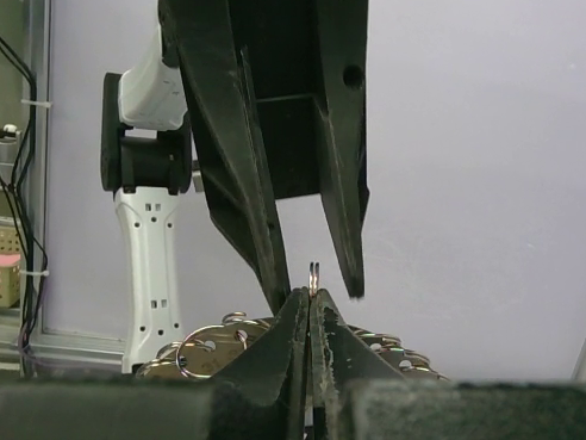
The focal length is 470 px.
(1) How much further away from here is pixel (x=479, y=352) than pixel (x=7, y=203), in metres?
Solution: 0.144 m
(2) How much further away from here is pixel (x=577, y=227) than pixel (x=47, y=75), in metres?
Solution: 0.119 m
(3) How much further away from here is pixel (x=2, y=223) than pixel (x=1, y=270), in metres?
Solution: 0.378 m
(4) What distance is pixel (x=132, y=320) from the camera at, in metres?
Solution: 0.476 m
